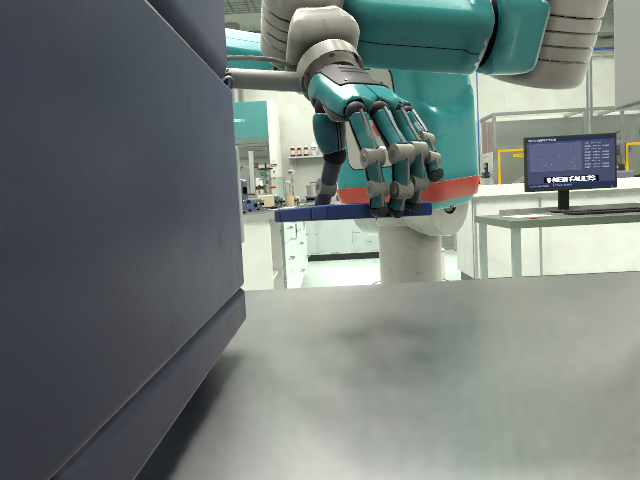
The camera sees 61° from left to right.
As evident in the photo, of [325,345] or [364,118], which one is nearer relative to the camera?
[325,345]

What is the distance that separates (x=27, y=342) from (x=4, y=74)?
0.039 meters

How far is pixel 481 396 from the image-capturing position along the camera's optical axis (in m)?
0.195

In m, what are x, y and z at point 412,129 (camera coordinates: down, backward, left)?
(-0.061, -0.300, -0.051)

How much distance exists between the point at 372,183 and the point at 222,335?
117 millimetres

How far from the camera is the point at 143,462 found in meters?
0.126

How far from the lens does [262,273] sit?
2.932 metres

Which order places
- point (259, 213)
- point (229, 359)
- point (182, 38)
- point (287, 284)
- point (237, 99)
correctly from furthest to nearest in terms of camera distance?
point (237, 99)
point (287, 284)
point (259, 213)
point (229, 359)
point (182, 38)

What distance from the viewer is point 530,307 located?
33.3 centimetres

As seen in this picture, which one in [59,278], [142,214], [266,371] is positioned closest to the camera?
[59,278]

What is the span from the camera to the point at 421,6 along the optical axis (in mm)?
377

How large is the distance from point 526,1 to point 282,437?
14.07 inches

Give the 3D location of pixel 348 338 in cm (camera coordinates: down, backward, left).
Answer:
(5.1, -28.3, -1.5)

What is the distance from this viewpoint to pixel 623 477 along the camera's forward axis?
0.137m

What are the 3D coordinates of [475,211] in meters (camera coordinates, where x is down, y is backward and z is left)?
(-0.259, -4.945, -1.413)

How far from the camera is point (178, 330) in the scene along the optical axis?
158 mm

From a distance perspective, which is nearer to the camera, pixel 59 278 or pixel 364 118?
pixel 59 278

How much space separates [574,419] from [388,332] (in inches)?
5.01

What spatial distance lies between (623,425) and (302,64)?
0.885 feet

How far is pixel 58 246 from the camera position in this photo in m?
0.092

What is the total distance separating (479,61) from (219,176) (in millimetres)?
259

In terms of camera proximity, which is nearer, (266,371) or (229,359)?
(266,371)

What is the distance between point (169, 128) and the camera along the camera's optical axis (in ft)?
0.523
